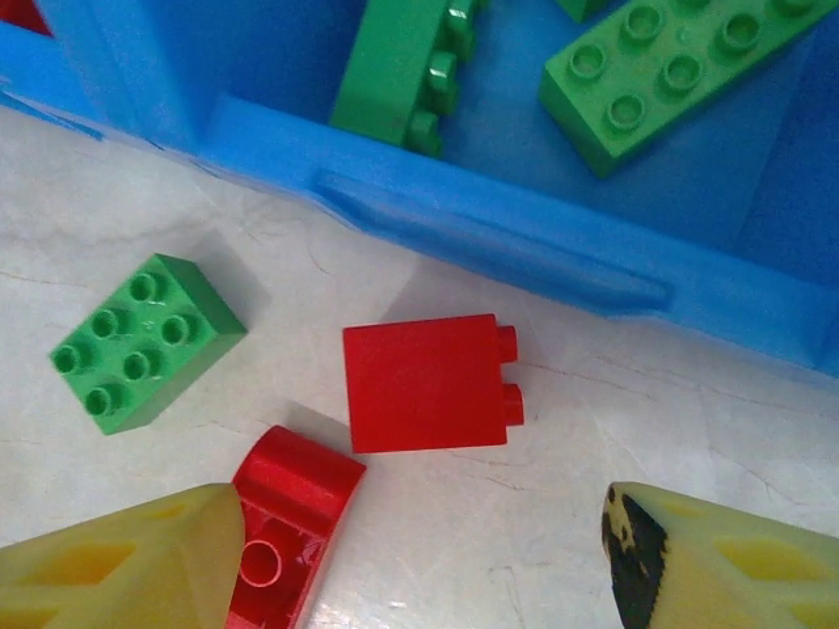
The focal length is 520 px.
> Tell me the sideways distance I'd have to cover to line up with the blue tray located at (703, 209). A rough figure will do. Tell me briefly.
Around 3 in right.
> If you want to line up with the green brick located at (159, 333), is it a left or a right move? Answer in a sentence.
That's left.
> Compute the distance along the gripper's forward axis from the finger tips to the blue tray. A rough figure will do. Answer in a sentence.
The blue tray is 3 in ahead.
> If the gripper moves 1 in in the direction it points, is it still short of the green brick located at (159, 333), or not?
yes
